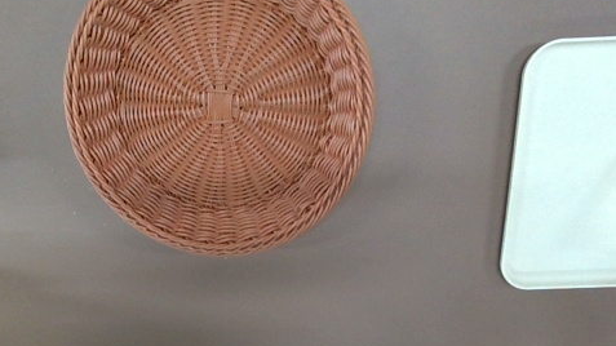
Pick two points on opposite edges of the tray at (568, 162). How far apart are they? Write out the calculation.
True size ≈ 26.9 cm
Edges: (585, 38), (585, 287)
Size in pixels = 287 − 38 = 249 px
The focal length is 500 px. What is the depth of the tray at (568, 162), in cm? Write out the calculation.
Distance = focal length × true size ÷ size in pixels = 500 × 26.9 ÷ 249 = 54.0 cm
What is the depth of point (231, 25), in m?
0.48
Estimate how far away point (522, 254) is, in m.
0.56
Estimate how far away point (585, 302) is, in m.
0.58
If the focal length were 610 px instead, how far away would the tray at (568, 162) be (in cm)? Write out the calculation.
Distance = focal length × true size ÷ size in pixels = 610 × 26.9 ÷ 249 = 65.9 cm
